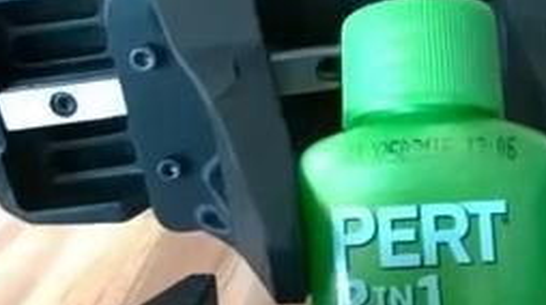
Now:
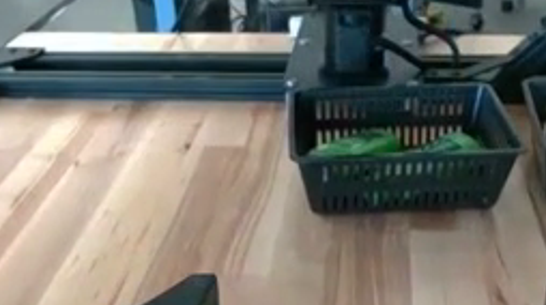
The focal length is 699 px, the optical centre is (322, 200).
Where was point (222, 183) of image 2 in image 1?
[188, 249]
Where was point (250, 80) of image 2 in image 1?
hidden
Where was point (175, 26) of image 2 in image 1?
hidden
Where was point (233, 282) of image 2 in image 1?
out of view
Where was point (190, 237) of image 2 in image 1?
out of view
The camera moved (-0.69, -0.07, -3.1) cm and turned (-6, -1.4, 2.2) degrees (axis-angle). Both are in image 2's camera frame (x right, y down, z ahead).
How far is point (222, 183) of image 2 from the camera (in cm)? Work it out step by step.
In image 1: (188, 249)
Lens distortion: small
Corrected for the turn = (188, 249) rotated by (6, 1.4, -2.2) degrees = (206, 180)
Disparity in x = 206 − 222 = -16 px
Pixels from centre = 206 − 322 = -116 px
Depth = (focal length × move right − pixels from centre × move ahead) / disparity = (699 × (-0.69) − (-116) × (-3.1)) / (-16) = (-482.31 − 359.6) / (-16) = -841.91 / (-16) = 52.6 cm
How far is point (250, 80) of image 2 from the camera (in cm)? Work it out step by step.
In image 1: hidden, so can't triangulate
Estimated depth ≈ 65.1 cm
